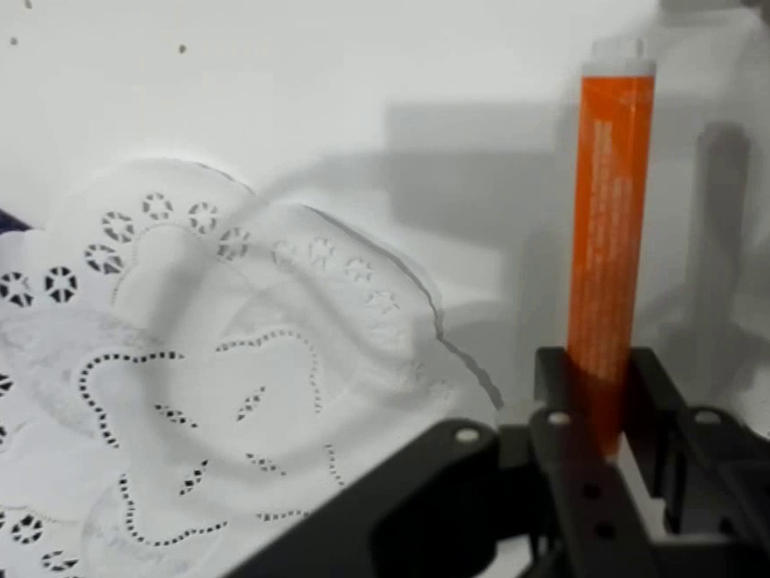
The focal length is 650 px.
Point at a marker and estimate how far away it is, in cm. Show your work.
Pixel: (609, 239)
Edges: (572, 243), (640, 248)
Apparent size = sqrt((640 - 572)**2 + (248 - 243)**2) = 68 px
Actual size ~ 1.6 cm
Distance from the camera = focal length * actual size / apparent size = 650 * 1.6 / 68 = 15.3 cm
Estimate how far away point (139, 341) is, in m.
0.265
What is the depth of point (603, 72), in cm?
13.7
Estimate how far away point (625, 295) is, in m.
0.151
